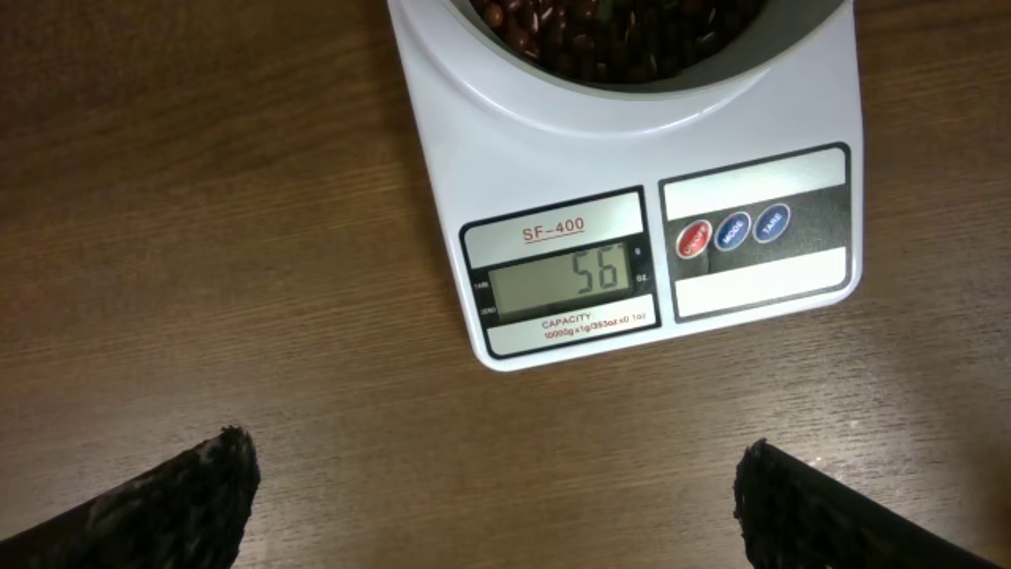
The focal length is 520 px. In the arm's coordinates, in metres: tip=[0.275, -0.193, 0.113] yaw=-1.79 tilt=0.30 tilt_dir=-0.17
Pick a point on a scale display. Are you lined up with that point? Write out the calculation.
Scale display: pixel (580, 275)
Where the gripper would land: (508, 331)
Offset right in the image ≈ 0.027 m
Offset up in the image ≈ 0.022 m
Image right, in the arm's axes = (cos(yaw), sin(yaw)) = (cos(-1.79), sin(-1.79)) = (-0.217, -0.976)
Image up, in the arm's axes = (-sin(yaw), cos(yaw)) = (0.976, -0.217)
Move = offset right × image right + offset up × image up = 0.027 × (-0.217, -0.976) + 0.022 × (0.976, -0.217) = (0.016, -0.031) m
New position = tip + move = (0.275, -0.193) + (0.016, -0.031) = (0.291, -0.224) m
Length of the move = √(0.016² + (-0.031)²) = 0.035 m
Lined up (within 0.02 m)? 0.035 ≥ 0.02, so no
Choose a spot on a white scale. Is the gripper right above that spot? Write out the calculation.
White scale: pixel (651, 212)
Where the gripper would land: (508, 331)
Offset right in the image ≈ 0.051 m
Offset up in the image ≈ 0.046 m
Image right, in the arm's axes = (cos(yaw), sin(yaw)) = (cos(-1.79), sin(-1.79)) = (-0.217, -0.976)
Image up, in the arm's axes = (-sin(yaw), cos(yaw)) = (0.976, -0.217)
Move = offset right × image right + offset up × image up = 0.051 × (-0.217, -0.976) + 0.046 × (0.976, -0.217) = (0.034, -0.060) m
New position = tip + move = (0.275, -0.193) + (0.034, -0.060) = (0.309, -0.253) m
Length of the move = √(0.034² + (-0.060)²) = 0.069 m
Lined up (within 0.02 m)? 0.069 ≥ 0.02, so no
